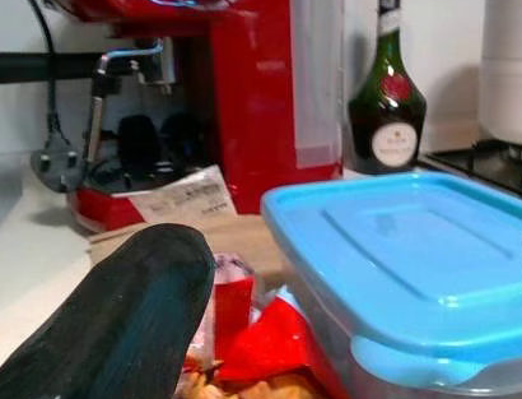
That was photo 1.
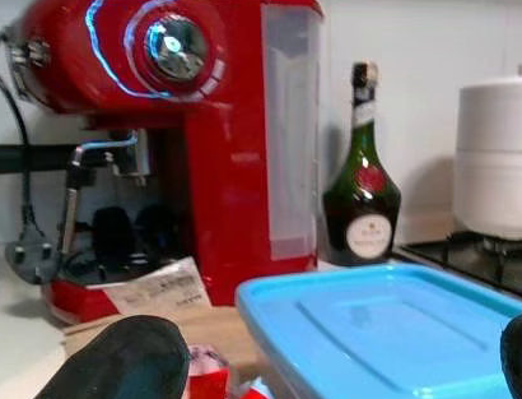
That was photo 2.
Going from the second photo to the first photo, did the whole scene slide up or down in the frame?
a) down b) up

b

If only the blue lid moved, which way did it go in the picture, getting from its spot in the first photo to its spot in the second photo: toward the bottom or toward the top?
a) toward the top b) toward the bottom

b

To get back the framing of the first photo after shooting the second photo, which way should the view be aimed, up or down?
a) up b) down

b

